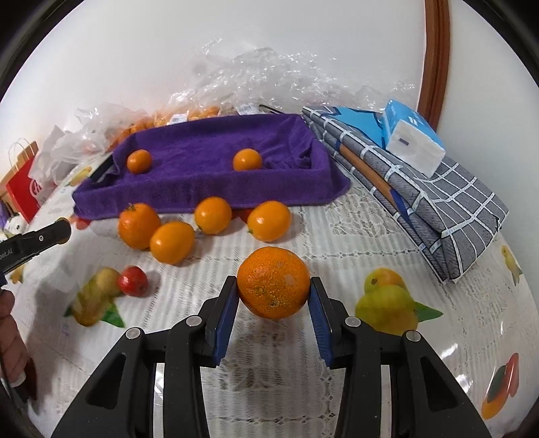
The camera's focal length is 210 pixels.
The small orange located at (274, 280) is at a depth of 9.9 cm.
The real width of the small orange located at (274, 280) is roughly 3.8 cm.
Comparing the purple towel with the small red fruit located at (131, 280), the object at greater depth is the purple towel.
